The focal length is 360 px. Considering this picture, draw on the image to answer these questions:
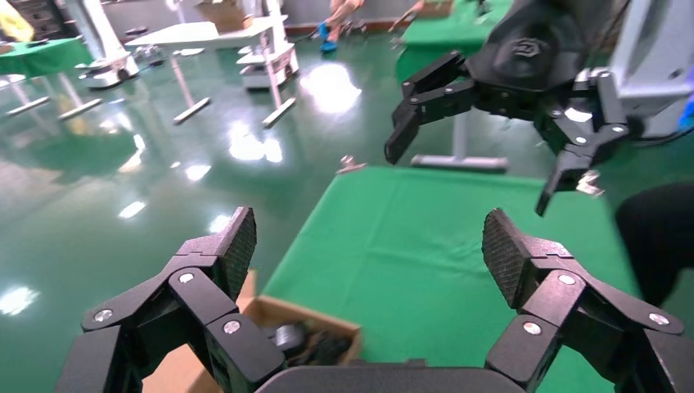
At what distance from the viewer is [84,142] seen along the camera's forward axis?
2855 mm

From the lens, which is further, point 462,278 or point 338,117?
point 338,117

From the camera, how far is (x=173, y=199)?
2.097 metres

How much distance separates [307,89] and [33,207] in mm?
2149

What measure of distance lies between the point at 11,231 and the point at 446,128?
2685 mm

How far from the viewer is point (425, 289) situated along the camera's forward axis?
570 millimetres

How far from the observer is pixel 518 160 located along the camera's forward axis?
6.451ft

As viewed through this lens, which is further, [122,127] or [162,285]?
[122,127]

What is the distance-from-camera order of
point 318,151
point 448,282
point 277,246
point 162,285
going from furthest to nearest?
point 318,151 → point 277,246 → point 448,282 → point 162,285

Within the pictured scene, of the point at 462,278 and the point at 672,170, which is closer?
the point at 462,278

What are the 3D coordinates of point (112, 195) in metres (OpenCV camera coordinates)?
(-1.470, -0.035, 2.205)

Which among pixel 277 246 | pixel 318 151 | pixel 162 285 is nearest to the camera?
pixel 162 285

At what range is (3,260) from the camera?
72.95 inches

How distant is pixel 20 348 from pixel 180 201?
93.6 centimetres

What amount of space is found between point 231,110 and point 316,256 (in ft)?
8.730

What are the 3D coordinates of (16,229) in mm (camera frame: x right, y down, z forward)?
(-1923, 167, 2049)

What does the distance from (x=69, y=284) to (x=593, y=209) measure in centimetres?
207.8

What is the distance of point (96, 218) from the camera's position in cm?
203.7

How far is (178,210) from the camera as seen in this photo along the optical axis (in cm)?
200.7

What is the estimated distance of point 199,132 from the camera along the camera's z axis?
9.027 ft

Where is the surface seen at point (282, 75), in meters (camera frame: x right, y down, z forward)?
(-0.621, -1.191, 3.382)

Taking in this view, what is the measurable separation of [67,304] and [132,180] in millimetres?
966

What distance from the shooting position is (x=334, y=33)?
4.300 meters
